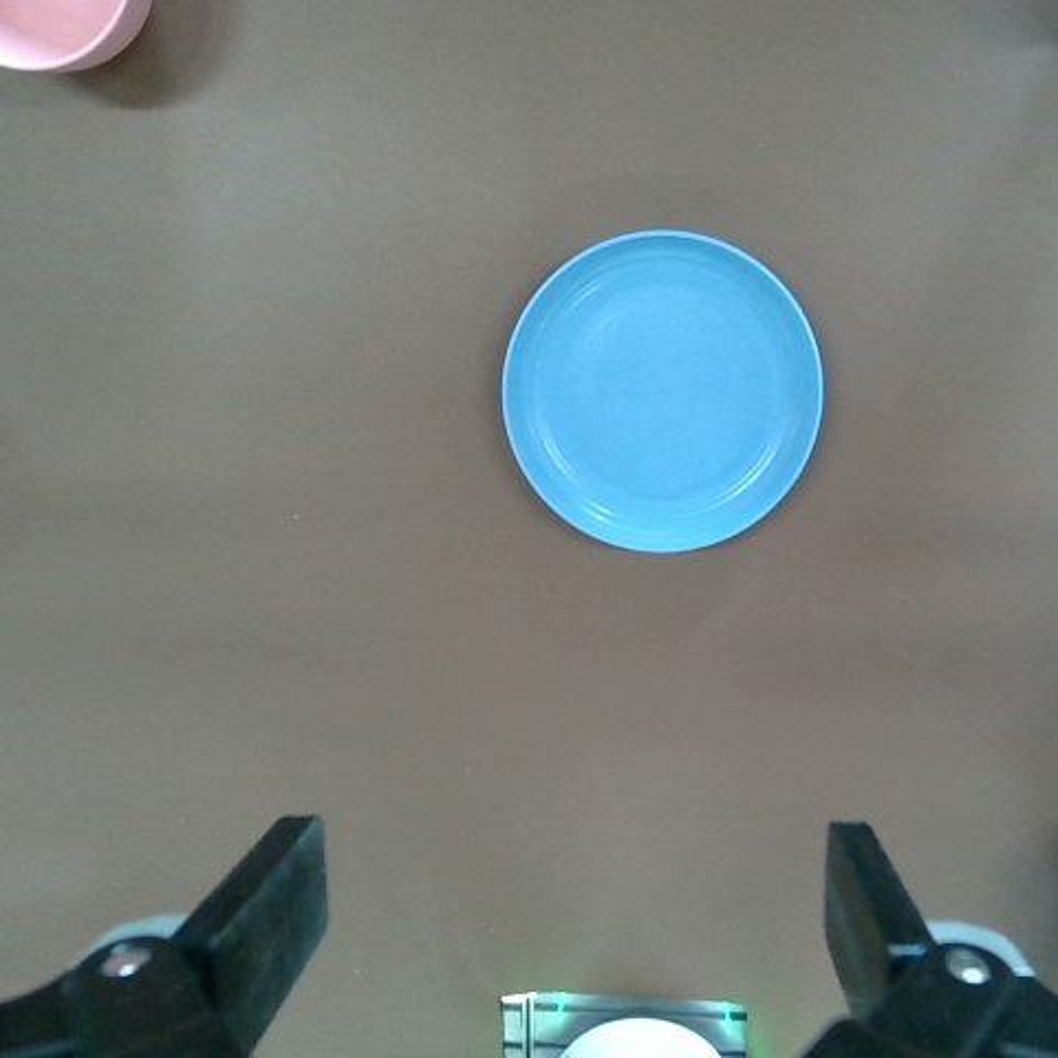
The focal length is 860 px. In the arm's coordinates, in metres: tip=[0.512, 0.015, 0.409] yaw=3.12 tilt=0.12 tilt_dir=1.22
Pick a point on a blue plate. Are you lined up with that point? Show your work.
Blue plate: at (662, 375)
Where the gripper would land: (642, 478)
Gap right in the picture: about 0.014 m
Gap up in the picture: about 0.066 m
Picture right, in the arm's axes = (cos(yaw), sin(yaw)) = (cos(3.12), sin(3.12)) = (-1.000, 0.022)
Picture up, in the arm's axes = (-sin(yaw), cos(yaw)) = (-0.022, -1.000)
Move = gap right * picture right + gap up * picture up = 0.014 * (-1.000, 0.022) + 0.066 * (-0.022, -1.000) = (-0.015, -0.066) m
Goal = tip + move = (0.512, 0.015) + (-0.015, -0.066) = (0.497, -0.051) m
Distance to move = sqrt((-0.015)^2 + (-0.066)^2) = 0.068 m
Lined up (within 0.02 m)? 0.068 >= 0.02, so no
